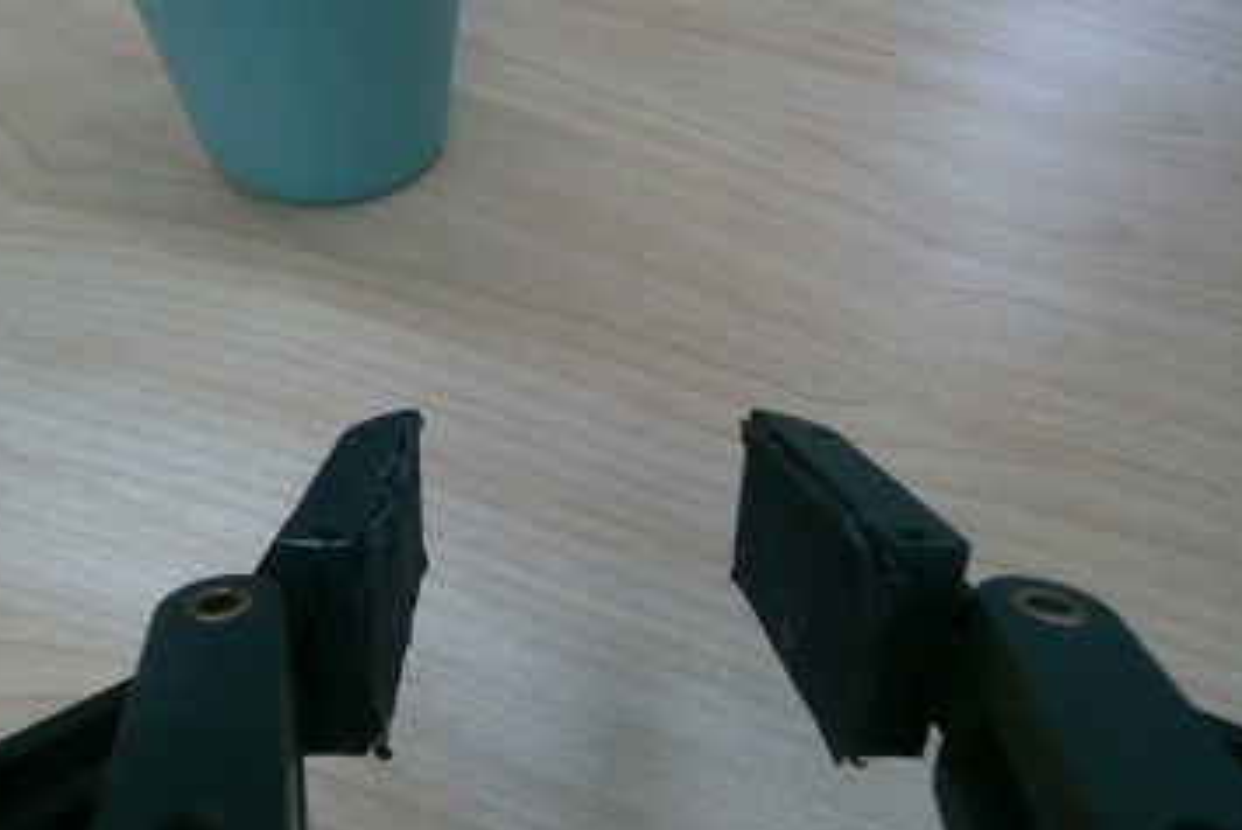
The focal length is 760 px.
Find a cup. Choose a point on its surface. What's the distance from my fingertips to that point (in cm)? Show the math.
Where the fingertips would meet: at (576, 464), depth: about 11.2 cm
Cup: at (309, 78), depth: about 16.8 cm
Ahead = object depth - fingertip depth = 16.8 - 11.2 = 5.6 cm
Right of the fingertips: about -5.5 cm
Down from the fingertips: about -8.2 cm
Total distance = sqrt(ahead^2 + right^2 + down^2) = sqrt(5.6^2 + (-5.5)^2 + (-8.2)^2) = 11.4 cm
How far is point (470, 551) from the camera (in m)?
0.153
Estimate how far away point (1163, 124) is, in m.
0.244
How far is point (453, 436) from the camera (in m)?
0.167
